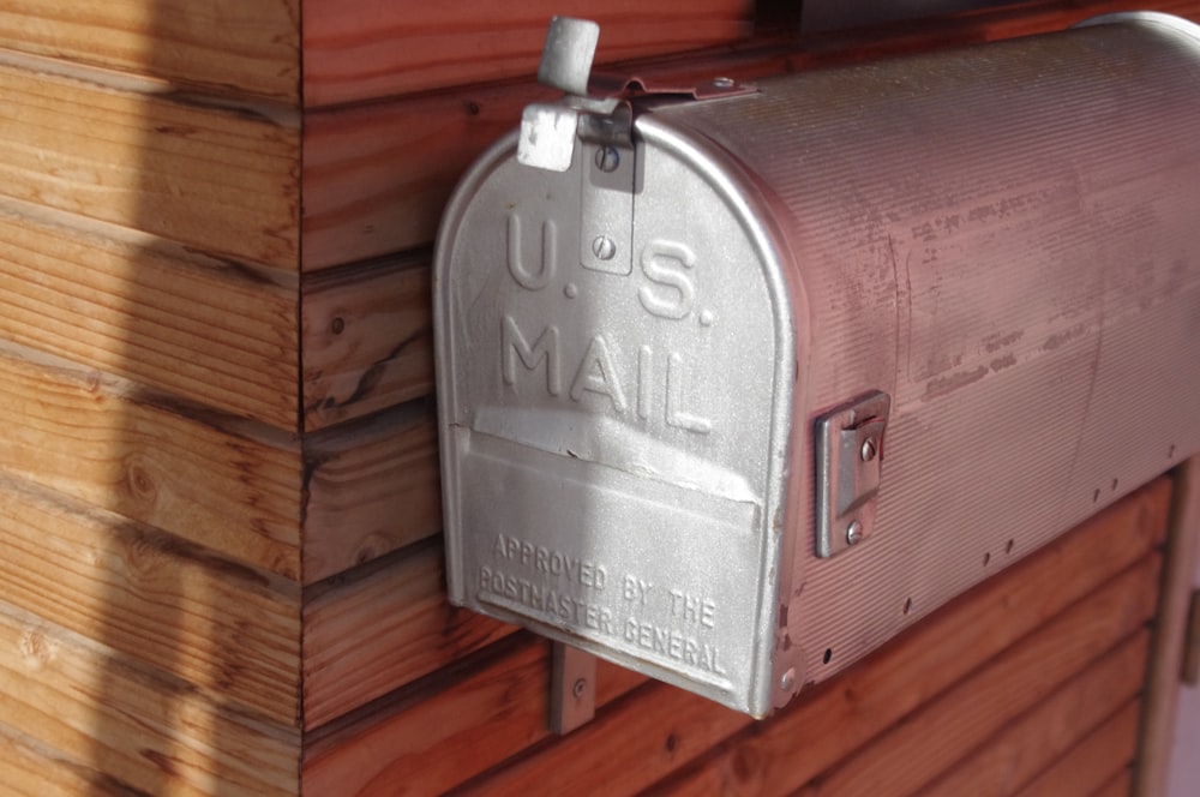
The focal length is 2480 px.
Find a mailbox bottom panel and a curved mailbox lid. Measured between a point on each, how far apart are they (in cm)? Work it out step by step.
Mailbox bottom panel: at (611, 575), depth ≈ 101.1 cm
Curved mailbox lid: at (617, 417), depth ≈ 99.0 cm
Offset across the image ≈ 6.5 cm
Depth offset = 101.1 − 99.0 = 2.1 cm
Straight-line distance = √(offset across the image² + depth offset²) = √(6.5² + 2.1²) = 6.8 cm
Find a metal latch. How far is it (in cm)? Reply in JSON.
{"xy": [849, 471], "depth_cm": 96.4}
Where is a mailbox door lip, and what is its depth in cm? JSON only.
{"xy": [784, 403], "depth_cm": 93.4}
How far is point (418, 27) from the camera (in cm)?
100.9
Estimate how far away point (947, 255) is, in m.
0.997
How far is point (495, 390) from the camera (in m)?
1.024
